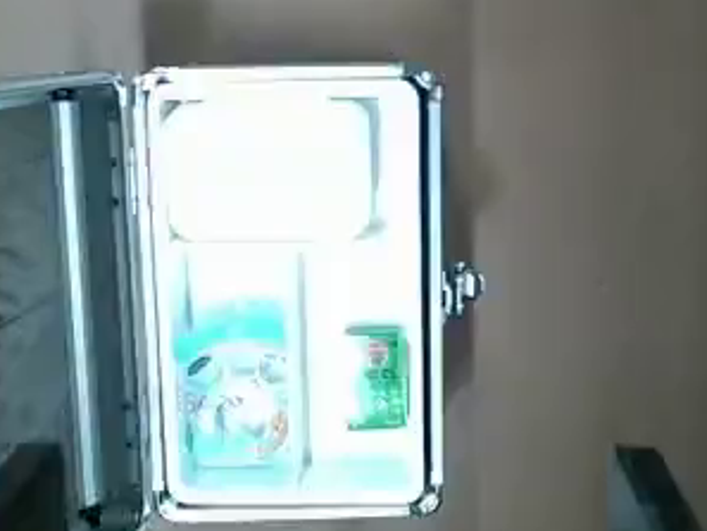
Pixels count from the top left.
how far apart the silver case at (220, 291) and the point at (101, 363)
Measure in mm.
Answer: 75
